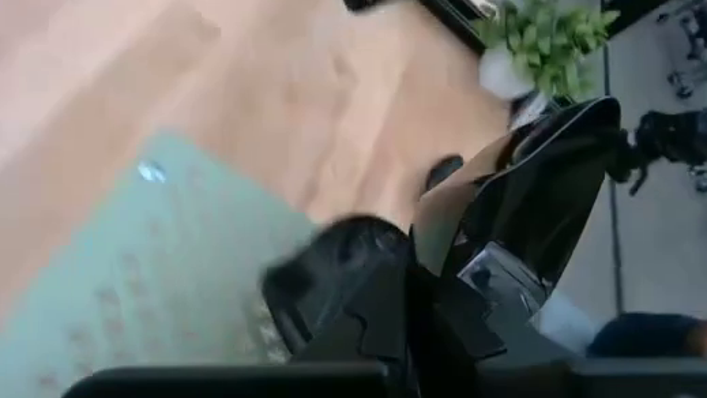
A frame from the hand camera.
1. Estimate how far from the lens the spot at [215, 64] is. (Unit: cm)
39.7 centimeters.
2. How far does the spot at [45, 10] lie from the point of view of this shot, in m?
0.328 meters.
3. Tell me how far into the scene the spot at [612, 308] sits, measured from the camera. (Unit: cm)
222.3 centimeters.
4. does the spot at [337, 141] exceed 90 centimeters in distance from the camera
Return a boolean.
False
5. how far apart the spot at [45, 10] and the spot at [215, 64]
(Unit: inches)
5.1 inches.
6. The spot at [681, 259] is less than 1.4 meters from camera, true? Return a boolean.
False
